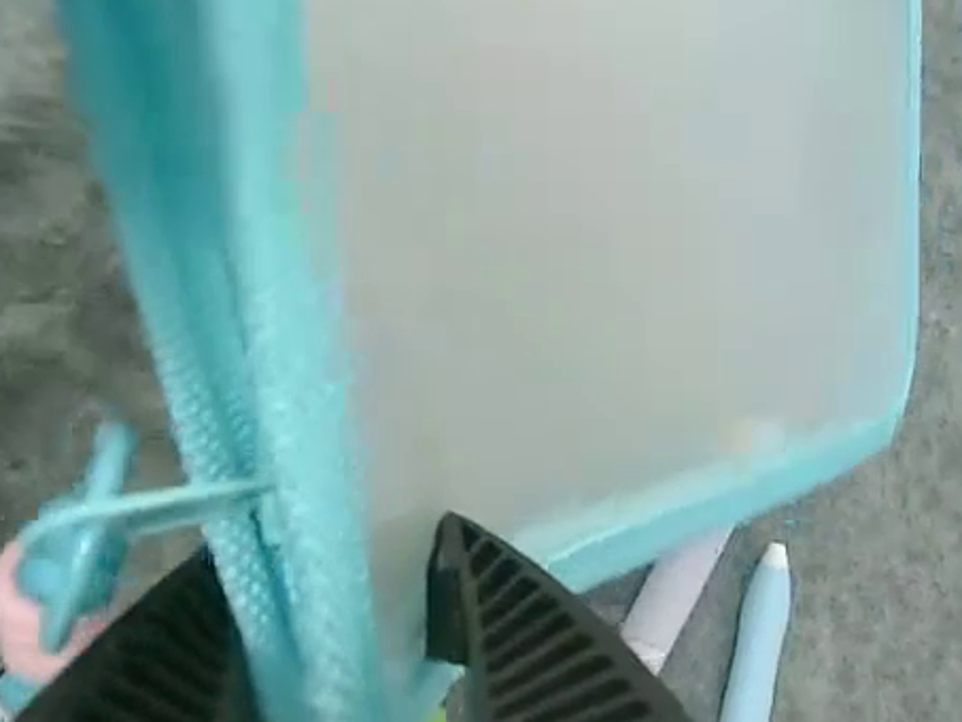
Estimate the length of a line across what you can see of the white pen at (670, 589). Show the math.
Actual size ≈ 1.3 cm
Edge pixels: (648, 578), (695, 602)
Size in pixels = √((695 - 648)² + (602 - 578)²) = 53 px
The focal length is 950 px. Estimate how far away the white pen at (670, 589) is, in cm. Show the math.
Depth = focal length · actual size / size in pixels = 950 · 1.3 / 53 = 23.3 cm
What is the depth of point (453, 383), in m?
0.160
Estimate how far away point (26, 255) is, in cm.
18.3
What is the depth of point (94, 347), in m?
0.187
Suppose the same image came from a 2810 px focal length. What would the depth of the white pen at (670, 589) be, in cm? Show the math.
Depth = focal length · actual size / size in pixels = 2810 · 1.3 / 53 = 68.9 cm
